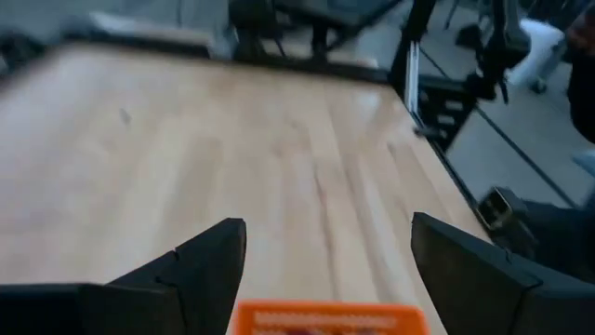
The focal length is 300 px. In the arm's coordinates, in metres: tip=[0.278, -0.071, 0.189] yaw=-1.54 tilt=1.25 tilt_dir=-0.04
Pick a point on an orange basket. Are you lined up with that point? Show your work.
Orange basket: at (265, 317)
Going straight down, the gripper lands: below the picture
Gap right in the picture ≈ -0.005 m
Gap up in the picture ≈ 0.036 m
Picture right, in the arm's axes = (cos(yaw), sin(yaw)) = (cos(-1.54), sin(-1.54)) = (0.031, -1.000)
Picture up, in the arm's axes = (-sin(yaw), cos(yaw)) = (1.000, 0.031)
Move = gap right · picture right + gap up · picture up = -0.005 · (0.031, -1.000) + 0.036 · (1.000, 0.031) = (0.036, 0.006) m
New position = tip + move = (0.278, -0.071) + (0.036, 0.006) = (0.314, -0.065) m
Distance to move = √(0.036² + 0.006²) = 0.036 m
Lined up (within 0.02 m)? 0.036 ≥ 0.02, so no
